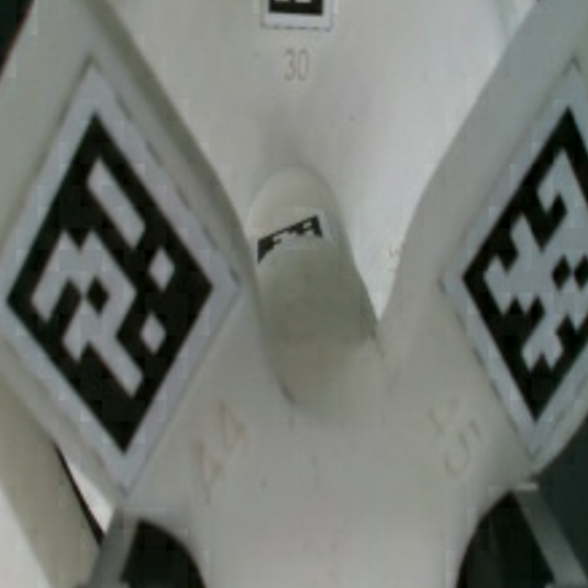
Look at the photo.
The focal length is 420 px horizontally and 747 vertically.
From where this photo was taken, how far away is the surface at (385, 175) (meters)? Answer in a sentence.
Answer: I'd say 0.170 meters.
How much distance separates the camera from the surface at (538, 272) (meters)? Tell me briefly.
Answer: About 0.062 meters from the camera.
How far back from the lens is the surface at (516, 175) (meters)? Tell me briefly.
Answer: 0.059 meters from the camera.
